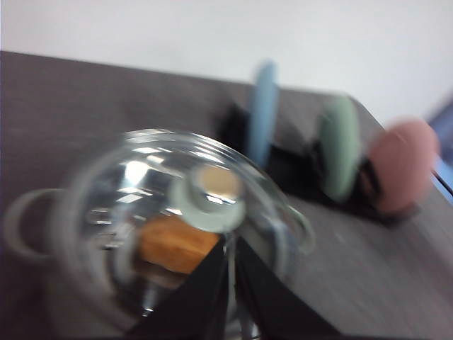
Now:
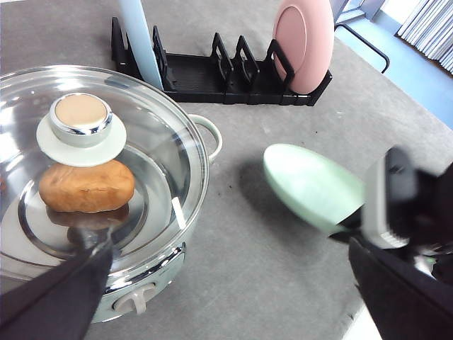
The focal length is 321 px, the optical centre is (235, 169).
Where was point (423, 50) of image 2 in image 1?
out of view
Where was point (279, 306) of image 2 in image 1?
out of view
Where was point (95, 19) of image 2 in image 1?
[216, 100]
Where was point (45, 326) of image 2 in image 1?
on the gripper
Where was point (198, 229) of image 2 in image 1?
hidden
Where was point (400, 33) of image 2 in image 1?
out of view
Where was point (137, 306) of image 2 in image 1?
out of view
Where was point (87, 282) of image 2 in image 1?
on the gripper
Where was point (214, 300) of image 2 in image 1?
out of view
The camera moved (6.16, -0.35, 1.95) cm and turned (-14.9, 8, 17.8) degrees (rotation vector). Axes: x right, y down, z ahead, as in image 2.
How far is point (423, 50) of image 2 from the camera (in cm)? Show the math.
Match in image 1: out of view, so can't triangulate
Estimated depth: about 329.4 cm
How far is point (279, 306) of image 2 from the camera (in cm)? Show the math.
Match in image 1: out of view, so can't triangulate
Estimated depth: about 42.0 cm
